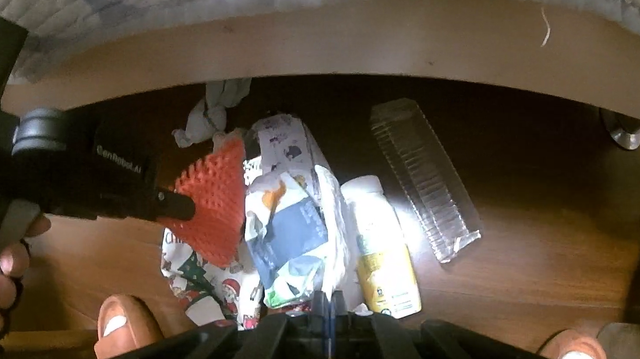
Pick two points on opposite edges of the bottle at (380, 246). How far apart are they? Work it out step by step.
Real size ≈ 4.2 cm
Opposite edges: (358, 252), (404, 241)
Size in the image = √((404 − 358)² + (252 − 241)²) = 47 px
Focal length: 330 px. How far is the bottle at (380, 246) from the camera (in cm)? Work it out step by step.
Depth = focal length × real size / size in the image = 330 × 4.2 / 47 = 29.5 cm
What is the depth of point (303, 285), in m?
0.28
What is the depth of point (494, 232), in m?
0.30
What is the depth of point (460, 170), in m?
0.32
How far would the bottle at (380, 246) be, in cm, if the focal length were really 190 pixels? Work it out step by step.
Depth = focal length × real size / size in the image = 190 × 4.2 / 47 = 17.0 cm
